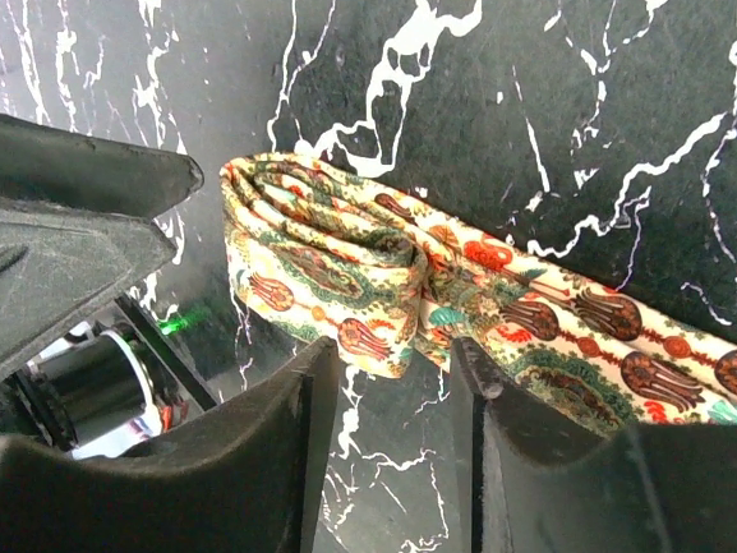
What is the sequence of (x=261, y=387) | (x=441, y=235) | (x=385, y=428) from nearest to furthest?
1. (x=261, y=387)
2. (x=441, y=235)
3. (x=385, y=428)

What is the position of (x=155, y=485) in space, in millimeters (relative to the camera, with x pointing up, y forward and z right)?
(-18, 48, -18)

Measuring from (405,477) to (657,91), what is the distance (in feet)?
0.574

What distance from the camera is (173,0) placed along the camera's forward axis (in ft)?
0.747

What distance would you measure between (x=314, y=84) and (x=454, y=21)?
6.0 centimetres

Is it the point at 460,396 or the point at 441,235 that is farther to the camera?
the point at 441,235

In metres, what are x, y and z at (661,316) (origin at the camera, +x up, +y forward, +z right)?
(-0.009, 0.123, 0.068)

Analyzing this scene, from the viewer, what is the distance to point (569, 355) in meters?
0.135

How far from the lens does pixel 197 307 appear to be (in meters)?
0.316

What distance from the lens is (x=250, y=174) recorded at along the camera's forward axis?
0.182 m

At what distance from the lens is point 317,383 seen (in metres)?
0.119

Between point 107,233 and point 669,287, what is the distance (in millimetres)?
144

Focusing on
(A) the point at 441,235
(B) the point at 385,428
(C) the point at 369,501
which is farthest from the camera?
(C) the point at 369,501

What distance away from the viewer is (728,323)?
116 millimetres

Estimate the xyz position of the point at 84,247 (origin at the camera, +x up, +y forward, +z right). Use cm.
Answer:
(0.8, 15.5, -7.5)

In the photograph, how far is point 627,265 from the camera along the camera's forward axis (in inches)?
5.07

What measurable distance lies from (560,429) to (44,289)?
140mm

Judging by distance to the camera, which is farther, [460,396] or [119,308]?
[119,308]

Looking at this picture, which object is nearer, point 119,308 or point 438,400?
point 438,400

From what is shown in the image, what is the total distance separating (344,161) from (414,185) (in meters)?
0.031

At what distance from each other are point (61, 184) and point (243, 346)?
0.114 meters

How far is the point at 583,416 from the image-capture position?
0.136 meters

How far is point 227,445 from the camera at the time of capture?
7.6cm
